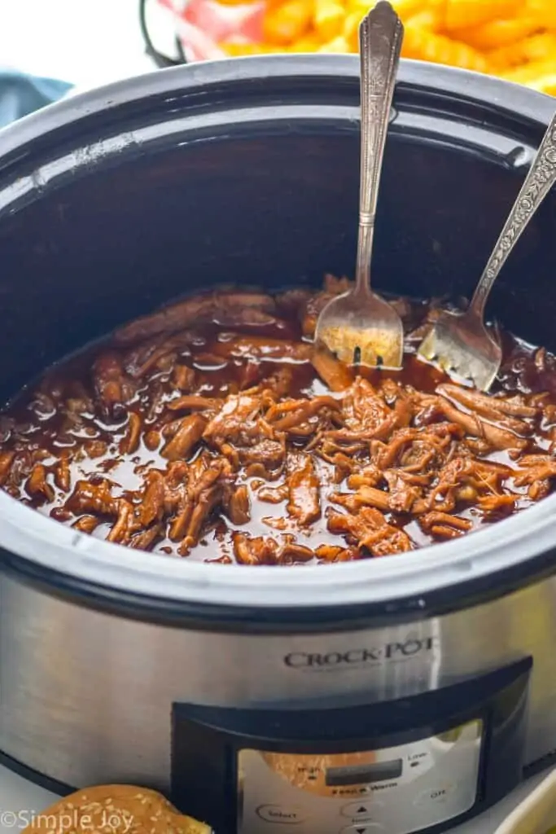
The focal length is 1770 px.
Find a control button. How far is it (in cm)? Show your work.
Location: (280, 814)
Edges: (256, 810), (305, 818)
Size in the image = √((305 − 256)² + (818 − 810)²) = 50 px
Real size ≈ 2.5 cm
Depth = focal length × real size / size in the image = 1770 × 2.5 / 50 = 88.5 cm
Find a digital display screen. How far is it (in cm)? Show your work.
Location: (363, 773)
Edges: (326, 778), (401, 768)
Size in the image = √((401 − 326)² + (778 − 768)²) = 76 px
Real size ≈ 3.7 cm
Depth = focal length × real size / size in the image = 1770 × 3.7 / 76 = 86.2 cm
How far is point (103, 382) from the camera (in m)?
1.098
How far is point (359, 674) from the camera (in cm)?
82.8
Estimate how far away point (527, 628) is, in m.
0.847
